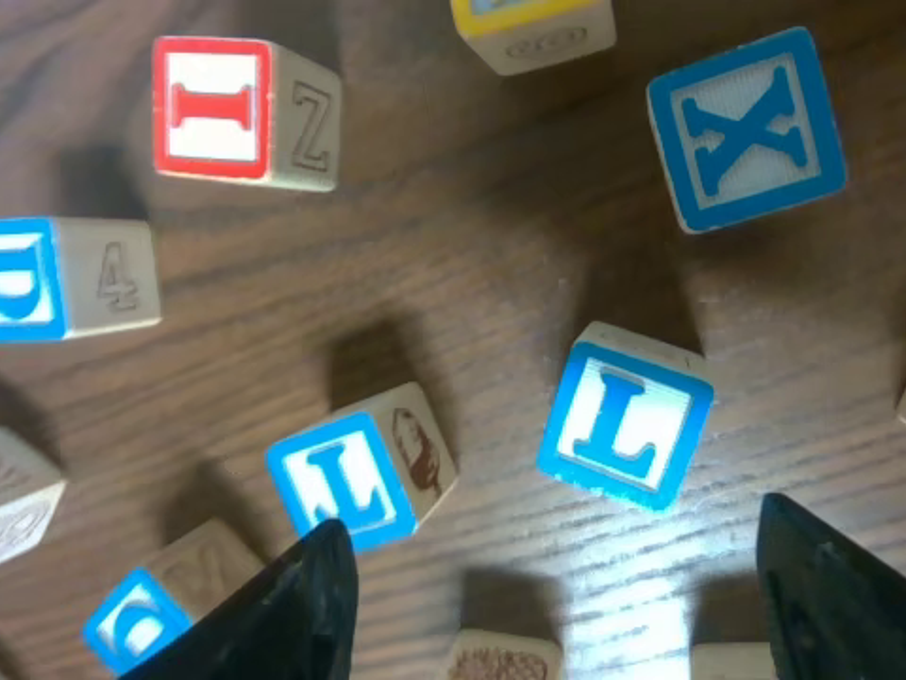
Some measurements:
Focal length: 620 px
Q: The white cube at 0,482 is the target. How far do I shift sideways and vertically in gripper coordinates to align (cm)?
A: 15.9 to the left, 4.3 down
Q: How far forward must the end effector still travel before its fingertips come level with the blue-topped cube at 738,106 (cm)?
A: 4.8
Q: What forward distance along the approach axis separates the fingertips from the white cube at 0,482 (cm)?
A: 7.3
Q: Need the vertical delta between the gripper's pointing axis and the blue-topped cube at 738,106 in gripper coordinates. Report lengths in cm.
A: 6.3 up
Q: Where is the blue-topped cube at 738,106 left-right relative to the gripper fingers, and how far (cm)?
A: 3.7 to the right
